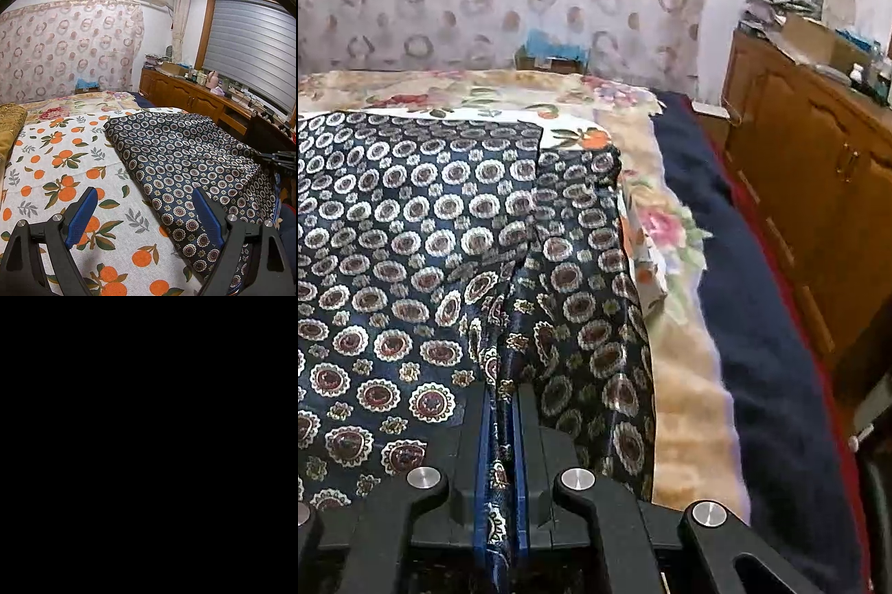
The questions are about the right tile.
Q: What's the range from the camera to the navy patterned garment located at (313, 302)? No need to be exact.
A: 183 mm
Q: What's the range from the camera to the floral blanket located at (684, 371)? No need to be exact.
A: 596 mm
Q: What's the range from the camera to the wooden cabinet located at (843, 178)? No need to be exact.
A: 1194 mm
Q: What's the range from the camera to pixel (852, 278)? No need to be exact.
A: 1163 mm
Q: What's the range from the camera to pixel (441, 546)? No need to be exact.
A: 64 mm
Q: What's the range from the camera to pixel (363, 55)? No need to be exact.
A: 1605 mm
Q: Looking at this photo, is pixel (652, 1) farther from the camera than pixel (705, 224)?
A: yes
